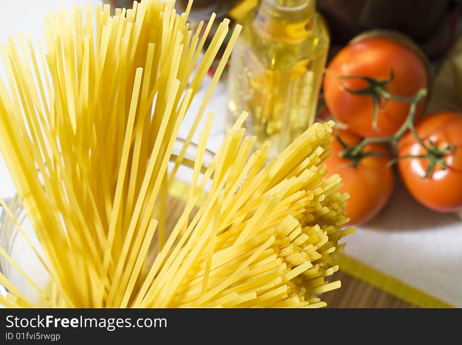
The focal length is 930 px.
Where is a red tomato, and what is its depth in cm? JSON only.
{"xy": [378, 70], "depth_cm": 59.9}
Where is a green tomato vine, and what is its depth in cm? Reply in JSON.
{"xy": [394, 139], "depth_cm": 59.2}
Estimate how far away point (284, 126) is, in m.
0.62
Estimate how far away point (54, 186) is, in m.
0.40
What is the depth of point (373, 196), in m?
0.59
